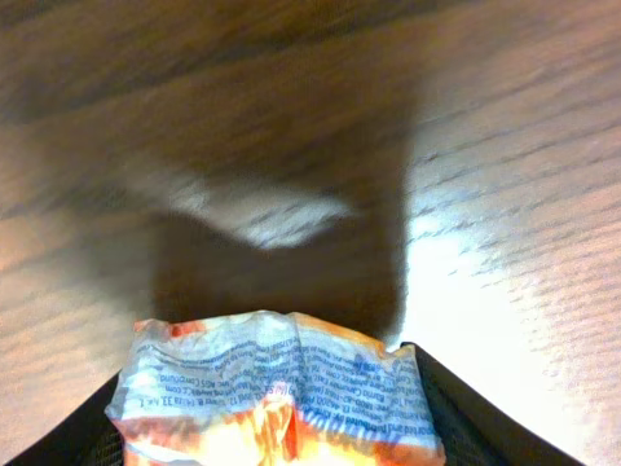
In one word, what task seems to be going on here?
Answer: Grasping
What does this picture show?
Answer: A close-up of a crinkled, printed packet with pale blue and orange-red colouring, held between dark gripper fingers over a shiny dark brown wood-grain surface.
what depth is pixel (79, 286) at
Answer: Somewhere near 87 millimeters.
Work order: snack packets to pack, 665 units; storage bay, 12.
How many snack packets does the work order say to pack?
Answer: 665 units
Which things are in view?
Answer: A printed packet, dark gripper fingers and a brown wood-grain surface are in view.
